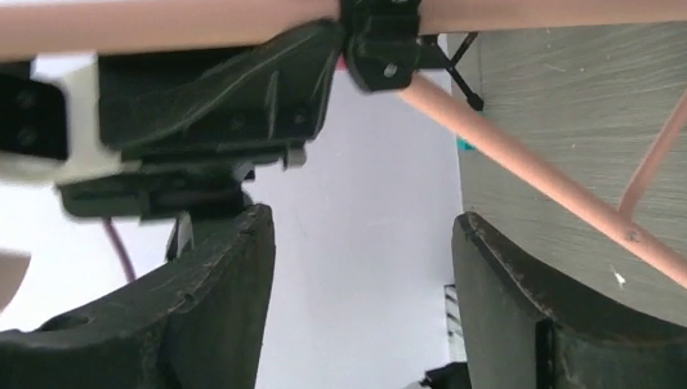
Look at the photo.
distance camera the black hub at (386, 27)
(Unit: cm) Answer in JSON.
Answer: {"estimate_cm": 20.5}
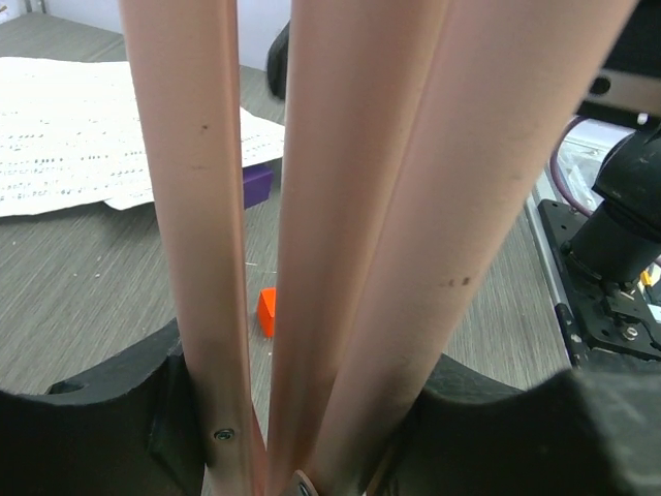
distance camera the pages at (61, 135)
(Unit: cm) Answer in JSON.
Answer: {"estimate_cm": 41.5}
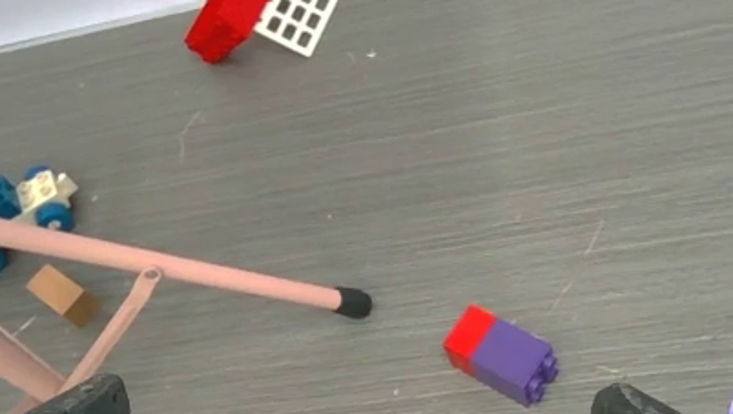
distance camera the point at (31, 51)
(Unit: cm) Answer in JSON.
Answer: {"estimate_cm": 81.3}
